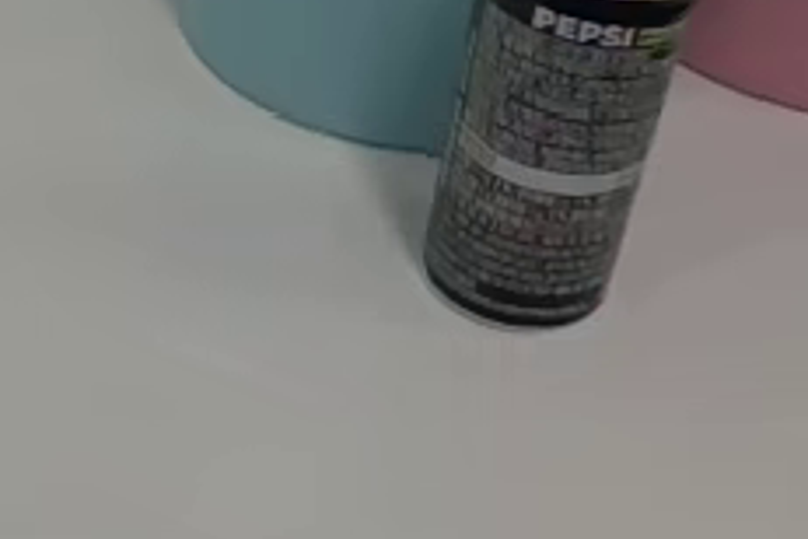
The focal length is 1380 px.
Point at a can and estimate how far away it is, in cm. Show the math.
Location: (571, 50)
Opposite edges: (463, 82), (653, 133)
Size in pixels = sqrt((653 - 463)^2 + (133 - 82)^2) = 197 px
Real size: about 4.8 cm
Depth = focal length * real size / size in pixels = 1380 * 4.8 / 197 = 33.6 cm
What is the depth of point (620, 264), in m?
0.394
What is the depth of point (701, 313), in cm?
38.0
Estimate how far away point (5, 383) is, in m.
0.311
